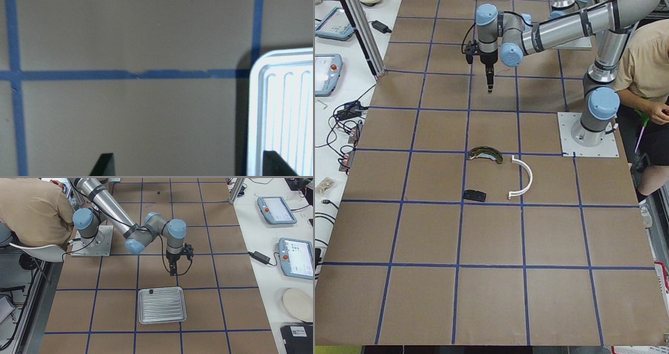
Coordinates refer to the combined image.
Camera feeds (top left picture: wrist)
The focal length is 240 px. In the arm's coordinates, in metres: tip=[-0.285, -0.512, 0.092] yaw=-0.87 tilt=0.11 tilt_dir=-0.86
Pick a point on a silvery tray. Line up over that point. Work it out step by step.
Silvery tray: at (294, 117)
Going straight down, the gripper lands at: (169, 112)
Gap right in the picture ≈ 0.142 m
Gap up in the picture ≈ -0.013 m
Picture right, in the arm's axes = (cos(yaw), sin(yaw)) = (cos(-0.87), sin(-0.87)) = (0.645, -0.764)
Picture up, in the arm's axes = (-sin(yaw), cos(yaw)) = (0.764, 0.645)
Move = gap right × picture right + gap up × picture up = 0.142 × (0.645, -0.764) + (-0.013) × (0.764, 0.645) = (0.082, -0.117) m
New position = tip + move = (-0.285, -0.512) + (0.082, -0.117) = (-0.203, -0.629) m
Distance to move = √(0.082² + (-0.117)²) = 0.143 m
Lined up before the move (within 0.02 m)? 0.143 ≥ 0.02, so no
